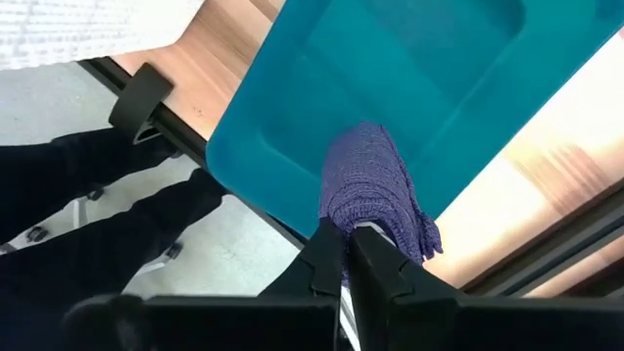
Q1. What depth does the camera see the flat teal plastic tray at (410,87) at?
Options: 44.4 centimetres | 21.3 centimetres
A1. 21.3 centimetres

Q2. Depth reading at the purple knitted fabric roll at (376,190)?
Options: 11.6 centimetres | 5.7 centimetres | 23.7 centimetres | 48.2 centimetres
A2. 11.6 centimetres

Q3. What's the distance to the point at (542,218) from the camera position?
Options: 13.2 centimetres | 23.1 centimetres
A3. 23.1 centimetres

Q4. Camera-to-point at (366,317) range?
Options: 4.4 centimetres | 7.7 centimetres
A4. 7.7 centimetres

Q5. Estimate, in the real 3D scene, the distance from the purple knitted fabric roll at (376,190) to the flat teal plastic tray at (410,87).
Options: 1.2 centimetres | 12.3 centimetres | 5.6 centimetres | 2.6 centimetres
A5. 12.3 centimetres

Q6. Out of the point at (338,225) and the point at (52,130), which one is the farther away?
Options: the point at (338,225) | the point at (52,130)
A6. the point at (52,130)

